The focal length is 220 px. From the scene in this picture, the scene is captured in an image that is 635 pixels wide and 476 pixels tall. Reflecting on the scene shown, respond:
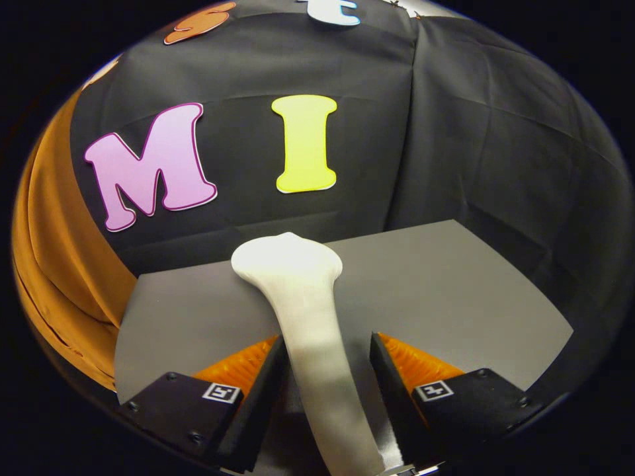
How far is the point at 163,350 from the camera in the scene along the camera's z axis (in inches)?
5.52

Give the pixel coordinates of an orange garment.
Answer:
[60,264]

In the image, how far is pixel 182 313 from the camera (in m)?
0.181

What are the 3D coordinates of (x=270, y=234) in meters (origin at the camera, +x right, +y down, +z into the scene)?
(-0.153, -0.014, 0.690)

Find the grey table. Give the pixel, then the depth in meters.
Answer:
(464, 291), 0.198 meters

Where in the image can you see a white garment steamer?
(292,264)

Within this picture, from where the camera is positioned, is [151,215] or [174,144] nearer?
[174,144]

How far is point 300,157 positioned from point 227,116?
10.04 inches

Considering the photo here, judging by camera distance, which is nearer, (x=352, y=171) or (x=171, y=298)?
(x=171, y=298)

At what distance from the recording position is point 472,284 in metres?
0.204

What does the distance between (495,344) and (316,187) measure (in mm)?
640

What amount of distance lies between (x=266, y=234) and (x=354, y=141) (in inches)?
17.56

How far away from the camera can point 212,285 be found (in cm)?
21.6

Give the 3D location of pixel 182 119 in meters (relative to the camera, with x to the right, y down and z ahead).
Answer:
(-0.337, -0.339, 0.378)

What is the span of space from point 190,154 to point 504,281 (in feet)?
2.276

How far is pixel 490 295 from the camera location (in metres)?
0.186

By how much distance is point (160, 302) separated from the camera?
0.627 ft

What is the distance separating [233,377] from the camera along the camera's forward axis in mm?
77

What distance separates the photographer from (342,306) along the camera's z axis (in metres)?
0.195
